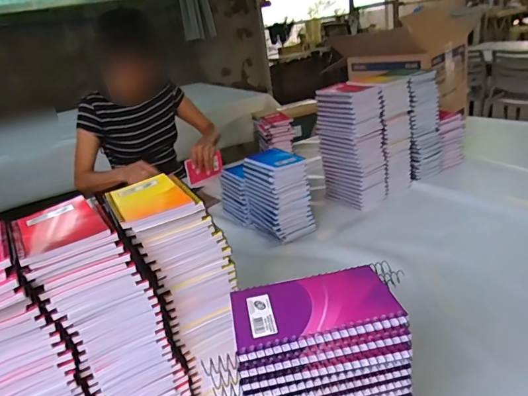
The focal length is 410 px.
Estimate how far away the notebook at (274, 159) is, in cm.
92.0
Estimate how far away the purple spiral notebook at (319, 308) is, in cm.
33.6
